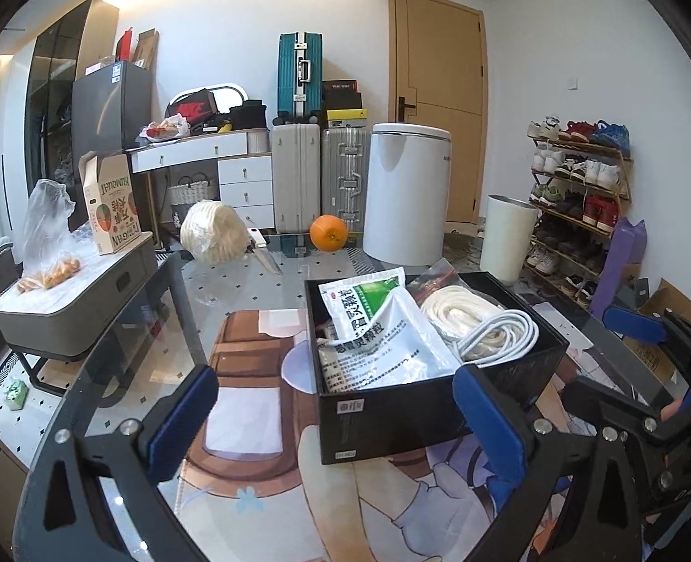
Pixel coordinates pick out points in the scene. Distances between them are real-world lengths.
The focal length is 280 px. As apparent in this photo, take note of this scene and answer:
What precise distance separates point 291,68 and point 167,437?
6.025ft

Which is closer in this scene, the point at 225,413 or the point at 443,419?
the point at 443,419

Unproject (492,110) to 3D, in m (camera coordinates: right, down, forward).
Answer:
(1.301, -1.500, 1.896)

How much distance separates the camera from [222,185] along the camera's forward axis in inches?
61.69

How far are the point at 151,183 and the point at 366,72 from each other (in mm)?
1756

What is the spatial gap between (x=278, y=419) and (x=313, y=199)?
1.633m

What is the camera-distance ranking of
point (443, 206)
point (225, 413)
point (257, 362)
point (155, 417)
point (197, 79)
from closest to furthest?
point (155, 417)
point (225, 413)
point (257, 362)
point (443, 206)
point (197, 79)

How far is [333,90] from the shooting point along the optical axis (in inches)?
59.85

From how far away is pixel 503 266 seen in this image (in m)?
0.379

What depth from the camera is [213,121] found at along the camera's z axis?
145.9 cm

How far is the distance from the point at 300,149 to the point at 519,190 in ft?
5.444

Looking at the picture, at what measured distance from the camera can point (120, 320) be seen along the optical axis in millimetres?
274

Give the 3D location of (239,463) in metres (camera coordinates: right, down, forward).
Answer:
(-0.068, 0.119, 0.145)

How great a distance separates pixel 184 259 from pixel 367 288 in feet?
1.265

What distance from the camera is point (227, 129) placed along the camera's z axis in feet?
4.700

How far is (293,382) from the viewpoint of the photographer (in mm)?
217

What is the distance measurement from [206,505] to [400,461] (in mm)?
127

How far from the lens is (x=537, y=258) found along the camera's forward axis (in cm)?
154.0

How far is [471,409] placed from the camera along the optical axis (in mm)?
91

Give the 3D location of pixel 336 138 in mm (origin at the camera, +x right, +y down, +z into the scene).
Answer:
(-50, -850, 1530)

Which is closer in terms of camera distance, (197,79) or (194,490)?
(194,490)

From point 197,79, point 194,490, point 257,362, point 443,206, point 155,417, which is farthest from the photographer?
point 197,79

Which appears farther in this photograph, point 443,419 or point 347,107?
point 347,107
